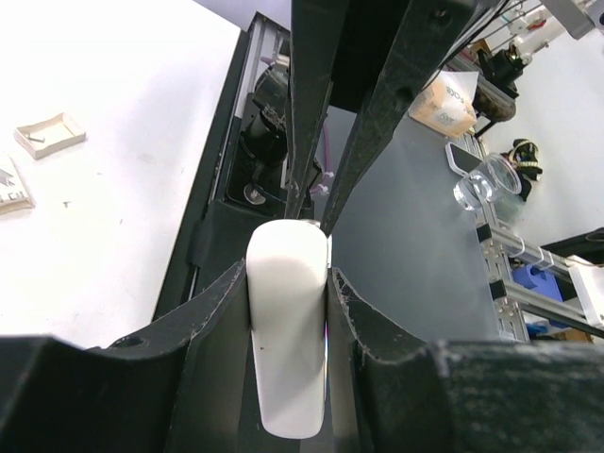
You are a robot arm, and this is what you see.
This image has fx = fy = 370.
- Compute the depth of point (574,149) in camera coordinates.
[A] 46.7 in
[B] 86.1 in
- B
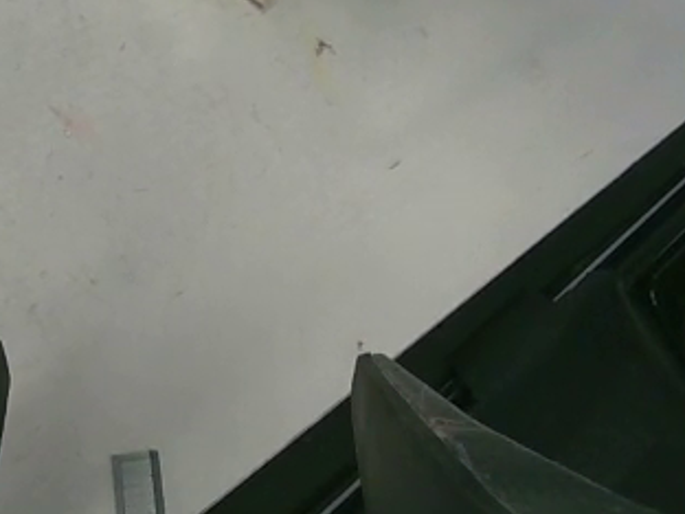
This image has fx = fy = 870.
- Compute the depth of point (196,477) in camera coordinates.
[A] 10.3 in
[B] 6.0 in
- A
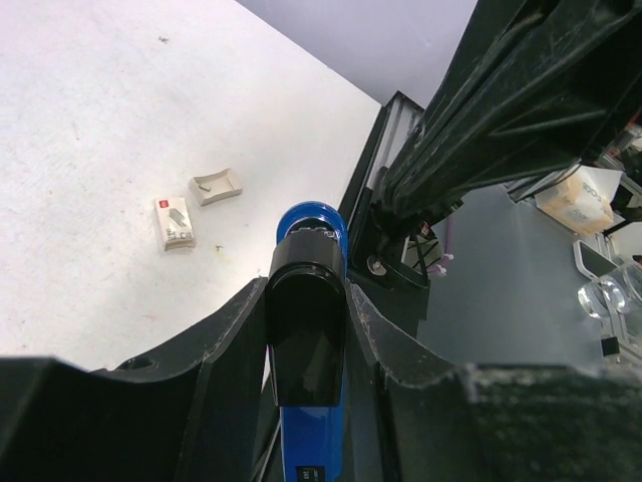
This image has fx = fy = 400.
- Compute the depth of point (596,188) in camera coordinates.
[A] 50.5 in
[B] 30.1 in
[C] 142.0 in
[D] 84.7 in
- B
